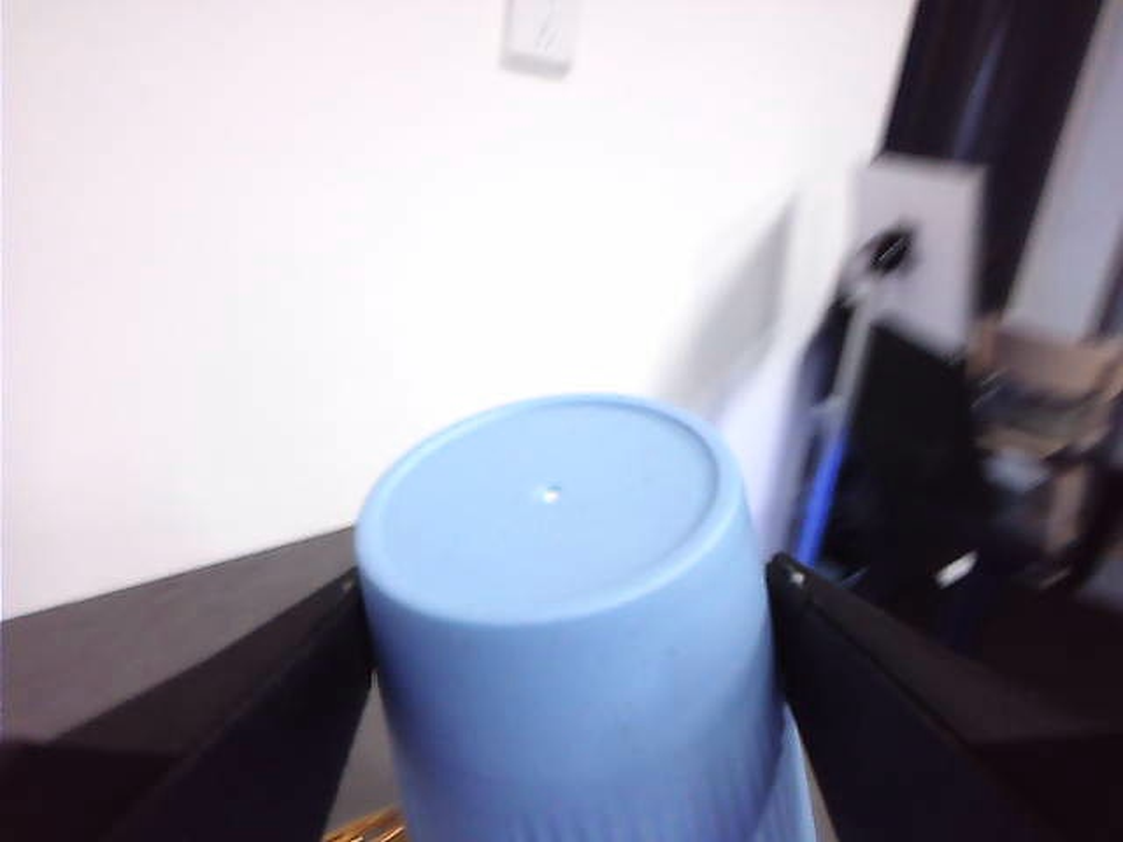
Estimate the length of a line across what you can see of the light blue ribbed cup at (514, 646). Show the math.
True span ~ 5.5 cm
Edges: (378, 669), (766, 604)
Apparent span = sqrt((766 - 378)**2 + (669 - 604)**2) = 393 px
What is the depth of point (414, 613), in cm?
9.8
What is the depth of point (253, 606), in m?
0.682
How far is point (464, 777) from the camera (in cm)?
10.3
